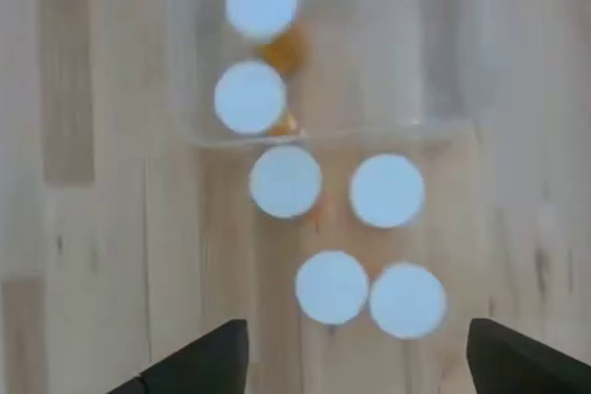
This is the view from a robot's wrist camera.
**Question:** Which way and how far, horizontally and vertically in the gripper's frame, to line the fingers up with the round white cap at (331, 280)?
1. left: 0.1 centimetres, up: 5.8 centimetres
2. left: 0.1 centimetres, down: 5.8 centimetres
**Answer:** 2

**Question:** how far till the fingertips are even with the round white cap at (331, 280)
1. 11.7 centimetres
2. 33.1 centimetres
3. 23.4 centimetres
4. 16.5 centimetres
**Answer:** 4

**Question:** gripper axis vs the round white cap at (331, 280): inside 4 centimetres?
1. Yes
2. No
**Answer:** 2

